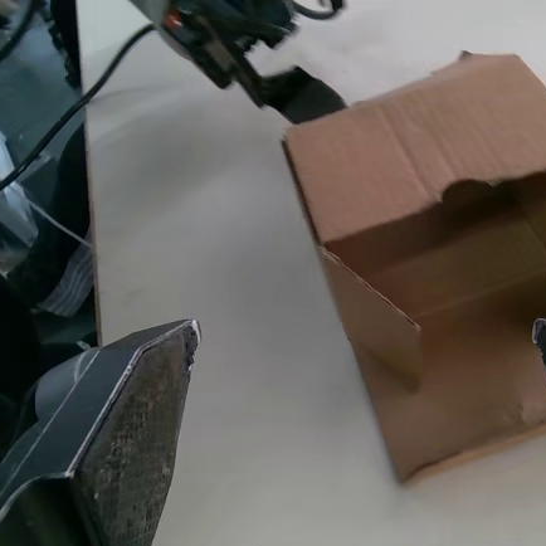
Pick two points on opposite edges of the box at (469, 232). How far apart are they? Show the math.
Physical span ≈ 14.4 cm
Opposite edges: (416, 83), (540, 429)
Span in the image = sqrt((540 - 416)^2 + (429 - 83)^2) = 368 px
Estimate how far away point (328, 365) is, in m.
0.21
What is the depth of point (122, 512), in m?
0.07
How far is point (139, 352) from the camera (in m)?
0.07
